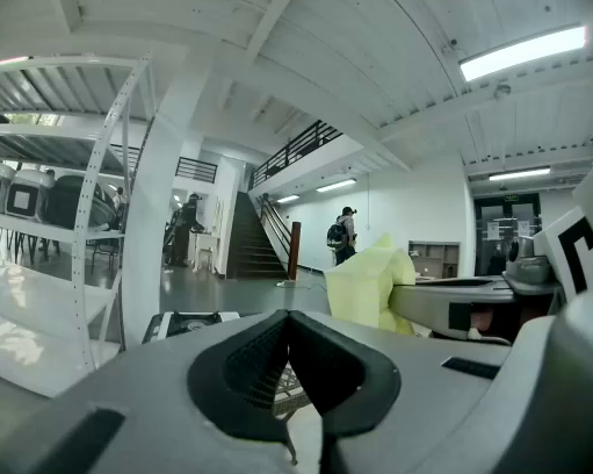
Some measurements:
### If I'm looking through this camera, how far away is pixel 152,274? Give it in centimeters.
Approximately 97.8 cm

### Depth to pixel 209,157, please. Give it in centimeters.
Approximately 576.5 cm

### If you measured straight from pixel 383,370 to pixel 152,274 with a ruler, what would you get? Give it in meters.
Approximately 1.392 m

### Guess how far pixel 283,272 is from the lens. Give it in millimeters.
Approximately 3949 mm

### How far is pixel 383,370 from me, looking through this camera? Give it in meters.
Approximately 0.052 m

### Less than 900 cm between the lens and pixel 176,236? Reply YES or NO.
YES

